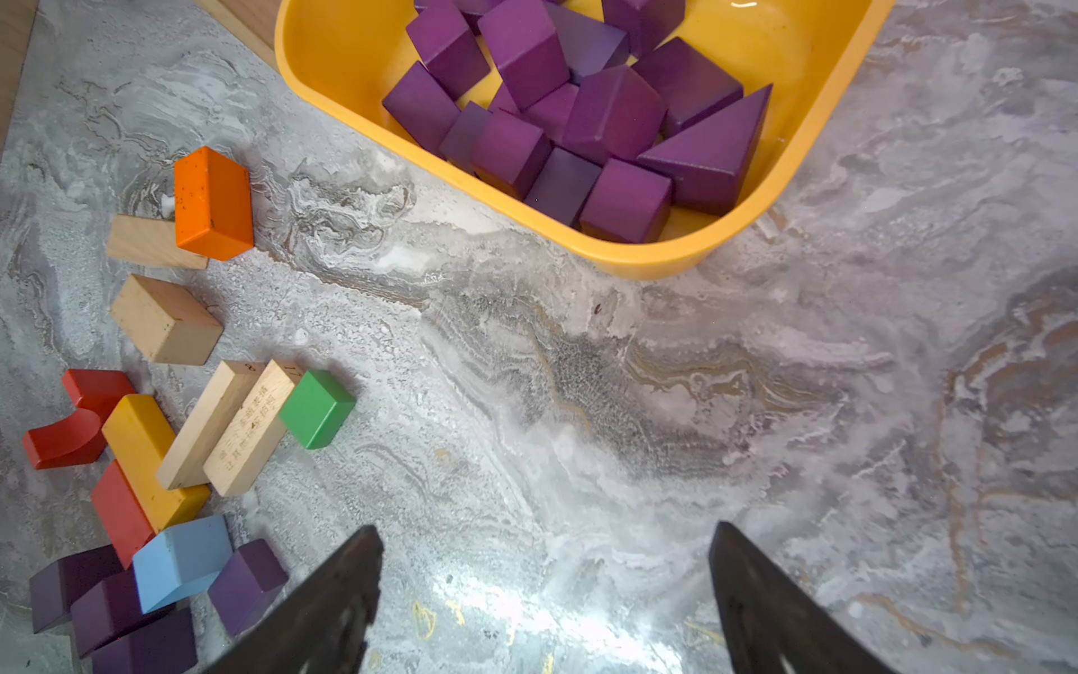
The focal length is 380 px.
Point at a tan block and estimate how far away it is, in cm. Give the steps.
Pixel: (170, 326)
Opposite edges: (145, 356), (185, 288)
Apparent size = sqrt((185 - 145)**2 + (356 - 288)**2) = 79 px
Physical size ~ 5.1 cm
Distance = focal length * physical size / apparent size = 380 * 5.1 / 79 = 24.5 cm
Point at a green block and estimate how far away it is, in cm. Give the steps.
Pixel: (320, 403)
Opposite edges: (292, 392), (340, 426)
Apparent size = sqrt((340 - 292)**2 + (426 - 392)**2) = 59 px
Physical size ~ 3.2 cm
Distance = focal length * physical size / apparent size = 380 * 3.2 / 59 = 20.6 cm
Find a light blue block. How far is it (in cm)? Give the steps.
Pixel: (181, 560)
Opposite edges: (168, 527), (194, 594)
Apparent size = sqrt((194 - 168)**2 + (594 - 527)**2) = 72 px
Physical size ~ 3.8 cm
Distance = focal length * physical size / apparent size = 380 * 3.8 / 72 = 20.1 cm
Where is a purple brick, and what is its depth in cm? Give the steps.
Pixel: (705, 158)
Opposite edges: (702, 120), (740, 188)
Apparent size = sqrt((740 - 702)**2 + (188 - 120)**2) = 78 px
Physical size ~ 3.1 cm
Distance = focal length * physical size / apparent size = 380 * 3.1 / 78 = 15.1 cm
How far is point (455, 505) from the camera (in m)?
0.193
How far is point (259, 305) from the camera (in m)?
0.252
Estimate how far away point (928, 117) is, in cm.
16.1
